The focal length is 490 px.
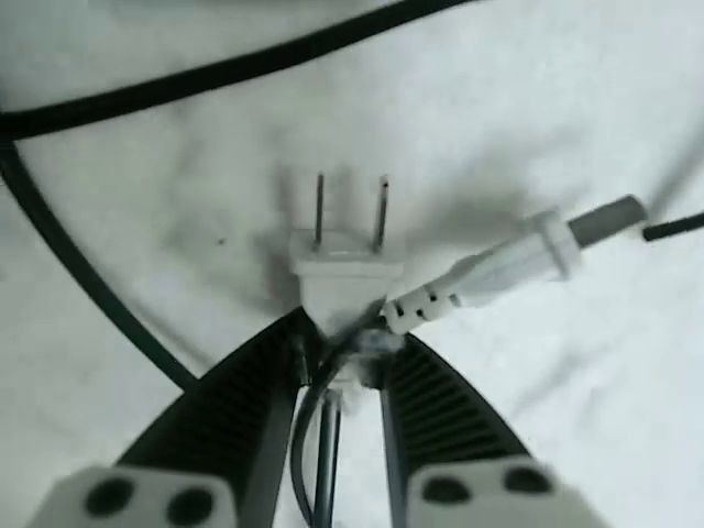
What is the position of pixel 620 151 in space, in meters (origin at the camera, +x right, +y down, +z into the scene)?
(0.056, -0.025, 0.108)

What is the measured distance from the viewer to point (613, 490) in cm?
15.1

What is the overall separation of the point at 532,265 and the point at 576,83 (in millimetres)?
39

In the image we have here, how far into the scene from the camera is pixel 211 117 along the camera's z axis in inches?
4.06

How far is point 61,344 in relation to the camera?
125 mm

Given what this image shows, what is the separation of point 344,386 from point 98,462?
7.6cm

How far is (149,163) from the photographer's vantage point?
0.107 m

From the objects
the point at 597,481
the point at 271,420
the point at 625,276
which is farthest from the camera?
the point at 597,481

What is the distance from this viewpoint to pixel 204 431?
0.089m

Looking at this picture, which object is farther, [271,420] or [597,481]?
[597,481]

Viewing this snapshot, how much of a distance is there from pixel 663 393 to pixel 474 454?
82mm

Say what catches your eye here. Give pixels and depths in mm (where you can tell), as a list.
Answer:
- white two-prong plug (343, 259): 105 mm
- thick black cable (220, 70)

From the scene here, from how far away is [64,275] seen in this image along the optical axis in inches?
4.62

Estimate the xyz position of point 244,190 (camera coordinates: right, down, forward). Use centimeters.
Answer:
(-2.6, -1.6, 11.0)

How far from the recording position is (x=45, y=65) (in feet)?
0.322

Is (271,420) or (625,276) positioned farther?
(625,276)

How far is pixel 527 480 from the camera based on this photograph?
0.076 meters

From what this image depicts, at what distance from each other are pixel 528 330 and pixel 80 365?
115 mm
